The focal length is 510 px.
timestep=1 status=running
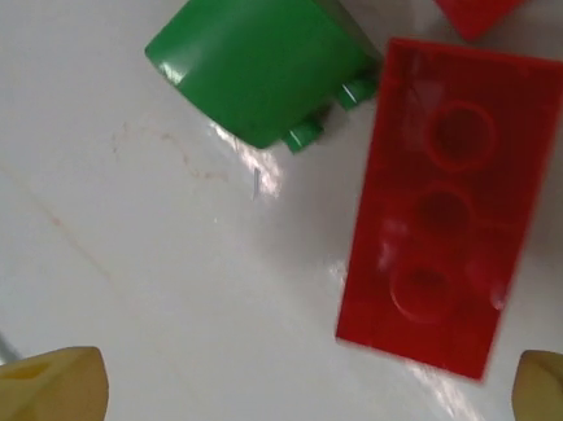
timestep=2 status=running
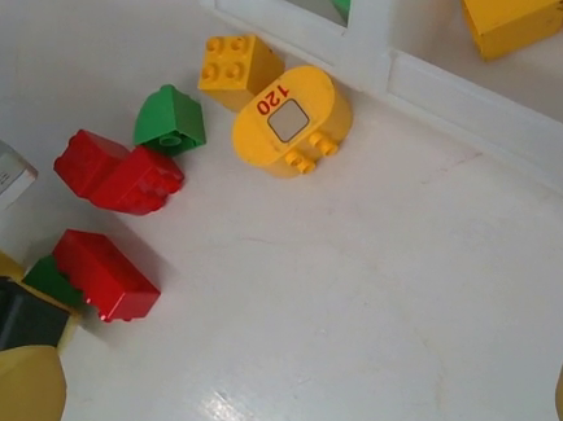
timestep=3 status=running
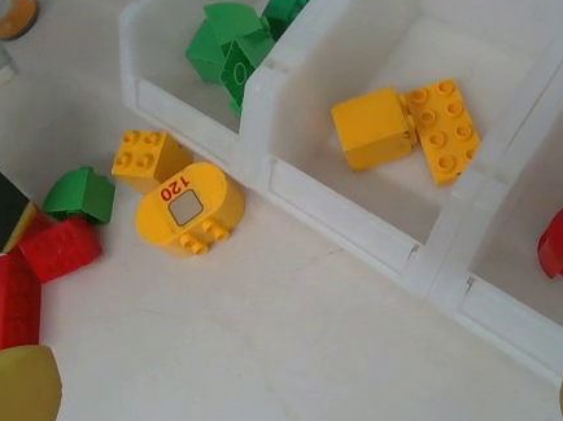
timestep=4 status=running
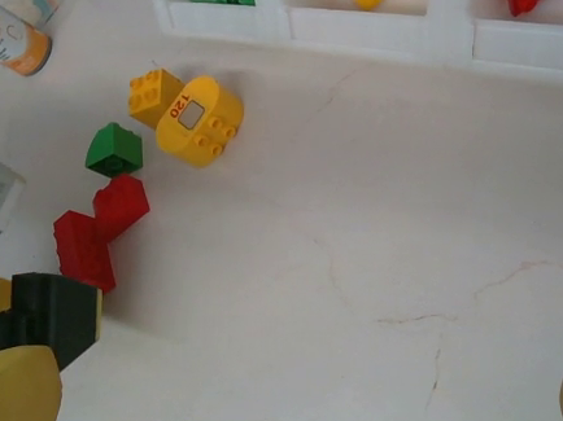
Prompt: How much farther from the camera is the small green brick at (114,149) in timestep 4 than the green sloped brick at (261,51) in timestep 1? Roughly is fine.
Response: 29 cm

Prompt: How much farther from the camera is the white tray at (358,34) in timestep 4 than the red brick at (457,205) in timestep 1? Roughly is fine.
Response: 20 cm

